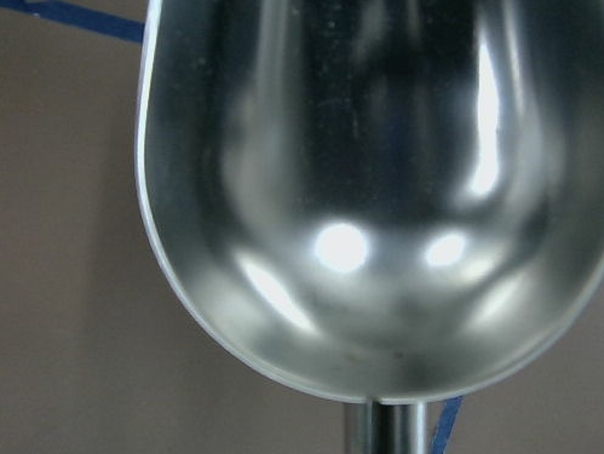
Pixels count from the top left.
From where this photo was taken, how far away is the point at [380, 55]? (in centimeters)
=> 13.5 cm.
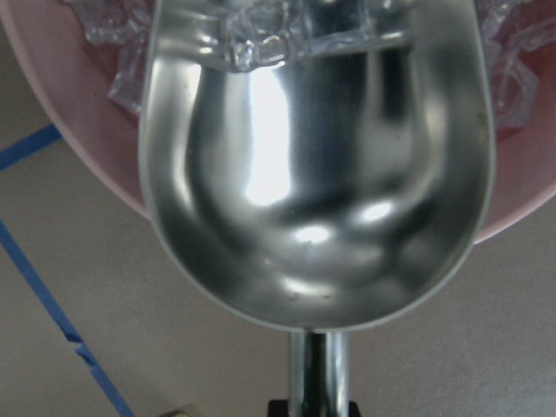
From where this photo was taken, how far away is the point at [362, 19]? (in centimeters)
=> 11.8 cm.
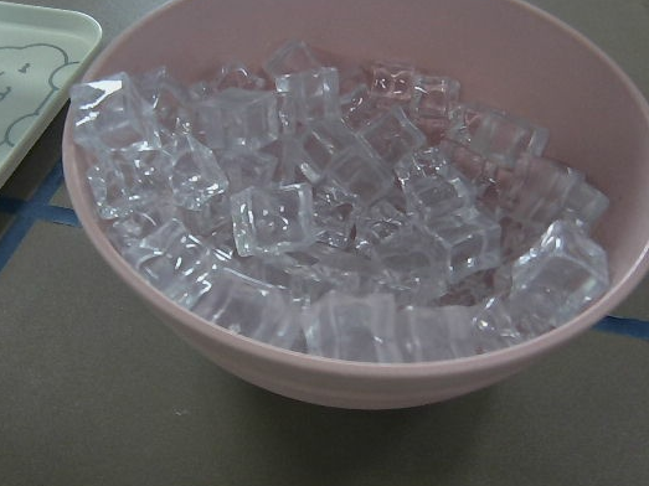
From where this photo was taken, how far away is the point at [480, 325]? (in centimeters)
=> 17.9 cm.
